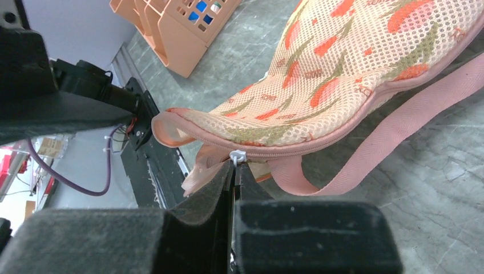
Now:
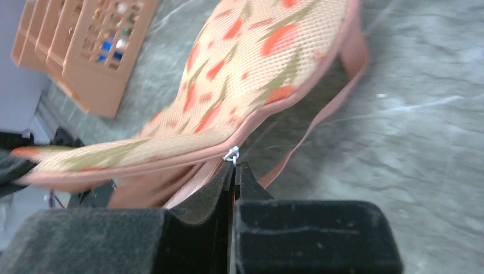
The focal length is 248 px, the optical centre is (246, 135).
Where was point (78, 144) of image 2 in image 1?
[146, 96]
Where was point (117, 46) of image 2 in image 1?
[211, 9]
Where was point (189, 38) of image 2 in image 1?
[285, 13]
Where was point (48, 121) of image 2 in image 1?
[123, 70]
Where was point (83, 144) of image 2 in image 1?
[151, 97]
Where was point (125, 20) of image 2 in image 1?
out of view
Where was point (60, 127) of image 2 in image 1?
[133, 77]
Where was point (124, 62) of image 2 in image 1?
[212, 26]
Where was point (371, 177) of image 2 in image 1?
[483, 196]
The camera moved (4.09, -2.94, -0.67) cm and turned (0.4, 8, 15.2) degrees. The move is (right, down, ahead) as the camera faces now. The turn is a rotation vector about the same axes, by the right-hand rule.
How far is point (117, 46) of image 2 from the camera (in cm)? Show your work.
Same point in image 1: (211, 9)
Lens distortion: small
Without the rotation = (211, 9) rotated by (-0.4, -8, -15.2) degrees = (142, 25)
Parallax in x = 142 − 117 = 25 px
Pixels from centre = 142 − 246 = -104 px
Depth = (focal length × move right − pixels from centre × move ahead) ÷ parallax = (248 × 4.09 − (-104) × (-0.67)) ÷ 25 = (1014.32 − 69.68) ÷ 25 = 944.64 ÷ 25 = 37.8 cm
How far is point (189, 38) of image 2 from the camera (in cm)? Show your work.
Same point in image 1: (285, 13)
Lens distortion: small
Without the rotation = (285, 13) rotated by (-0.4, -8, -15.2) degrees = (218, 14)
Parallax in x = 218 − 189 = 29 px
Pixels from centre = 218 − 246 = -28 px
Depth = (focal length × move right − pixels from centre × move ahead) ÷ parallax = (248 × 4.09 − (-28) × (-0.67)) ÷ 29 = (1014.32 − 18.76) ÷ 29 = 995.56 ÷ 29 = 34.3 cm
